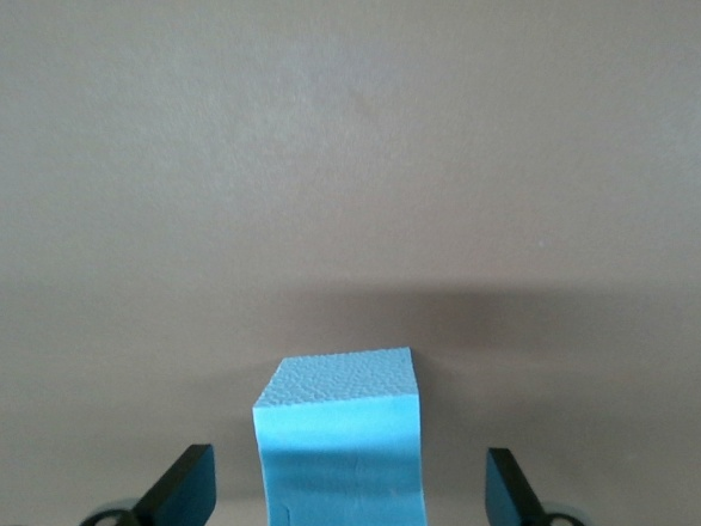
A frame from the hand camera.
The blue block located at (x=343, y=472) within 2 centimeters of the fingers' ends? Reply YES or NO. YES
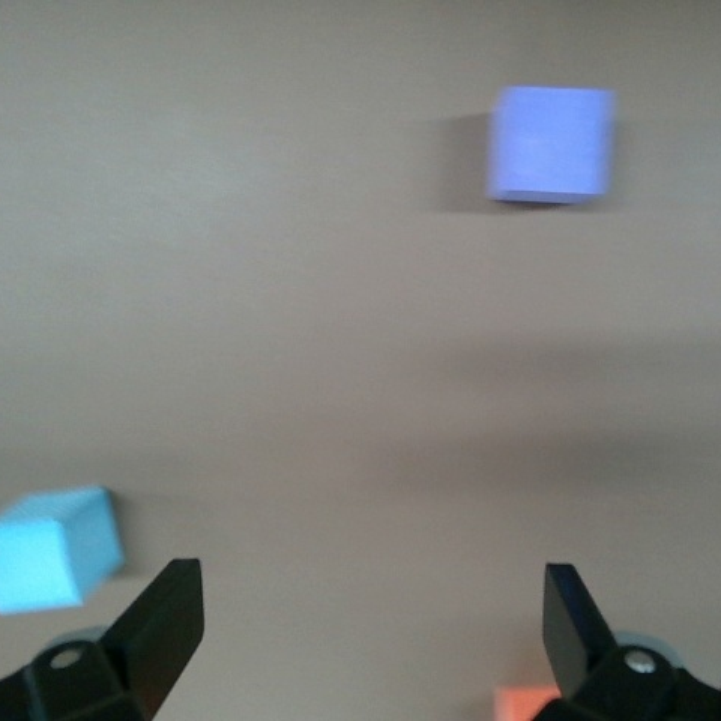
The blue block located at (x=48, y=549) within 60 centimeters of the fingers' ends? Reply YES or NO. YES
